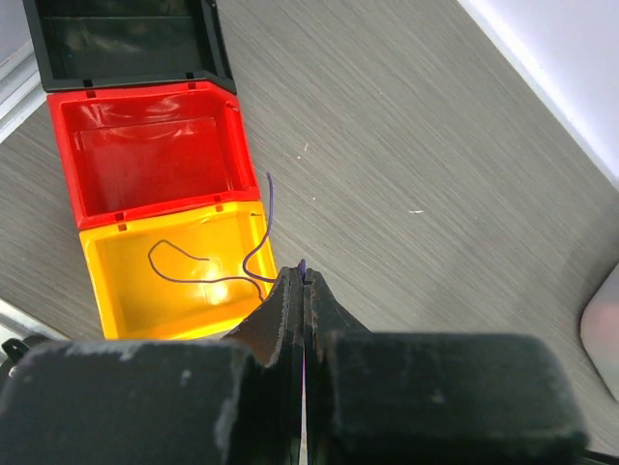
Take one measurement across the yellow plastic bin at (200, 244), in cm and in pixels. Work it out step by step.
Physical size: about 16.0 cm
Opposite edges: (94, 292), (241, 264)
Size in pixels = sqrt((241 - 94)^2 + (292 - 264)^2) = 150 px
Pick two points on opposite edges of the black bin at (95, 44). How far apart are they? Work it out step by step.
Physical size: about 18.0 cm
Opposite edges: (34, 46), (223, 46)
Size in pixels = 223 - 34 = 189 px
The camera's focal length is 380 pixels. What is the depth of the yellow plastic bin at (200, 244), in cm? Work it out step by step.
Depth = focal length * physical size / size in pixels = 380 * 16.0 / 150 = 40.5 cm
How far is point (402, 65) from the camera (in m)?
0.554
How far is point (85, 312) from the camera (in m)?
0.390
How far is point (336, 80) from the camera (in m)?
0.512
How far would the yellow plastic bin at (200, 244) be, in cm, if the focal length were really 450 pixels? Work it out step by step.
Depth = focal length * physical size / size in pixels = 450 * 16.0 / 150 = 48.0 cm
